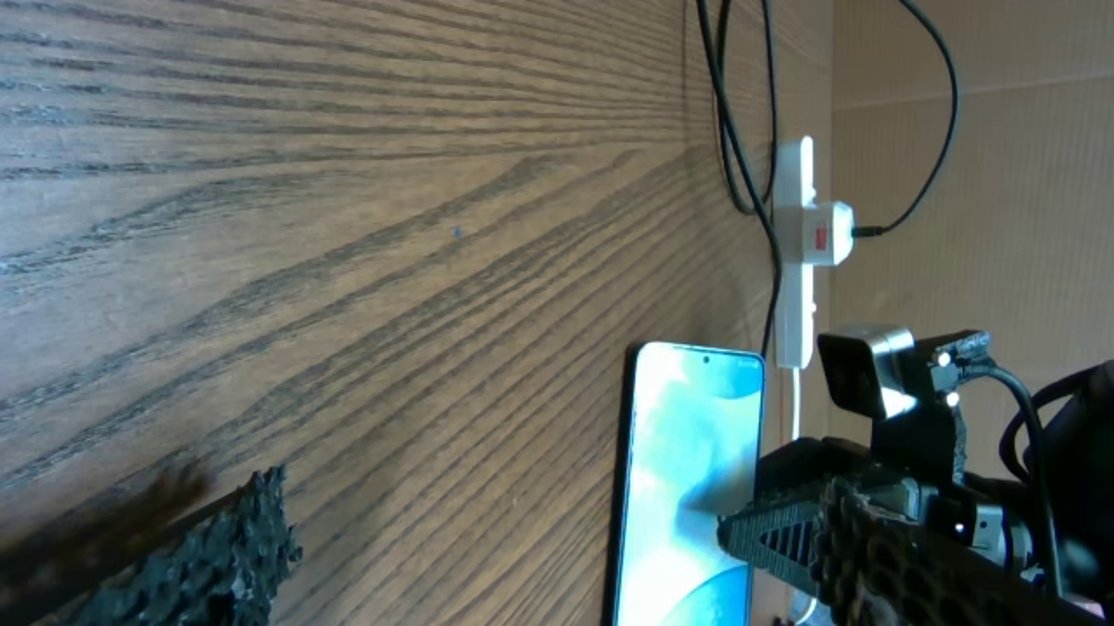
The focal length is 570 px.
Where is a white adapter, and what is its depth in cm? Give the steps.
Position in the image: (813, 226)
Edge pixels: (781, 252), (849, 251)
Size in pixels = sqrt((849 - 781)**2 + (252 - 251)**2) = 68 px
Physical size ~ 5.4 cm
Distance from the camera = focal length * physical size / size in pixels = 570 * 5.4 / 68 = 45.3 cm
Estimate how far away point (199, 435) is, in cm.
10.0
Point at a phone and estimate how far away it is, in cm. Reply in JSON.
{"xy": [690, 426], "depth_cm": 26.0}
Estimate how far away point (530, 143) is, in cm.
18.1
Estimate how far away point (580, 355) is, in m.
0.214
